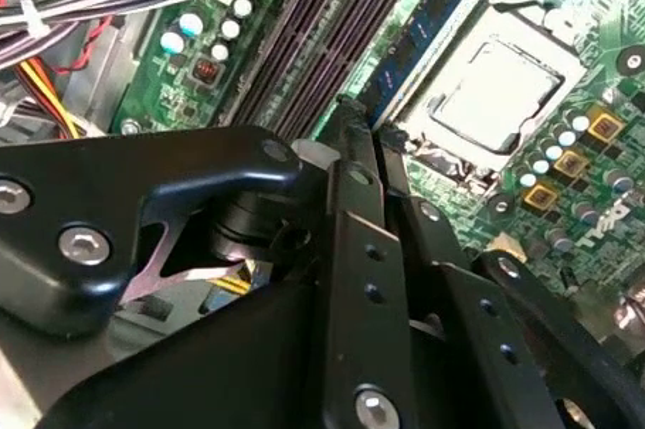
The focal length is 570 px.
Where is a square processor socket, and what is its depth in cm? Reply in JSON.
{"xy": [503, 78], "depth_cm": 20.0}
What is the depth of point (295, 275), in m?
0.10
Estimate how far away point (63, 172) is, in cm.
8.1
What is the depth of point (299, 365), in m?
0.07
